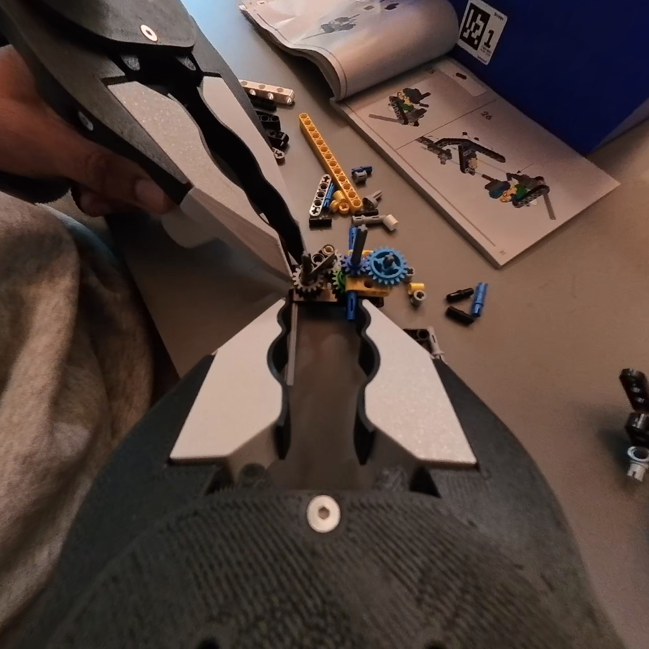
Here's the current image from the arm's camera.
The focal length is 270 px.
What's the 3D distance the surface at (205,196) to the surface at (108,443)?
13.8 centimeters

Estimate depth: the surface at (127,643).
3.7 centimeters

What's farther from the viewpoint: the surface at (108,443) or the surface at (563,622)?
The surface at (108,443)

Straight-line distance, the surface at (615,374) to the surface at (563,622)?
17.9 centimeters

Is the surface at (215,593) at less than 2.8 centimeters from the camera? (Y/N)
N

